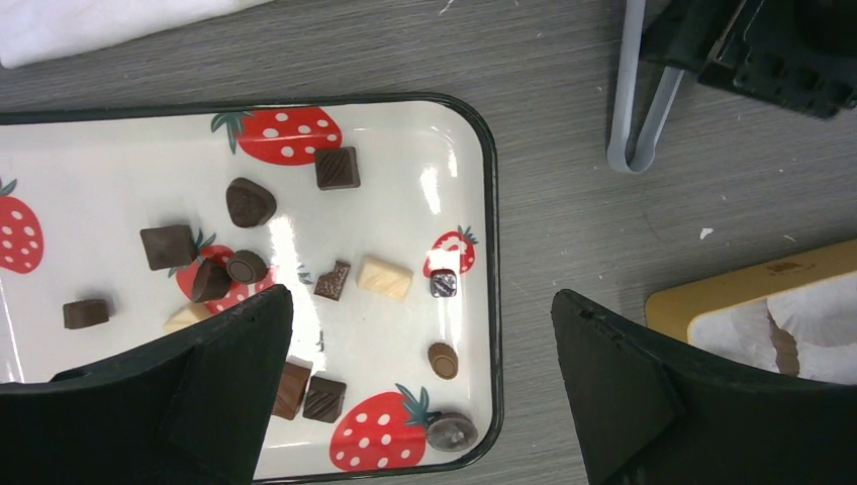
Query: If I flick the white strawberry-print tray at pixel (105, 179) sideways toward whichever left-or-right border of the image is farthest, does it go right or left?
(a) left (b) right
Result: b
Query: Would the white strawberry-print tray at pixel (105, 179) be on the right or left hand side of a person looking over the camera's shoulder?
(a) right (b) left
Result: b
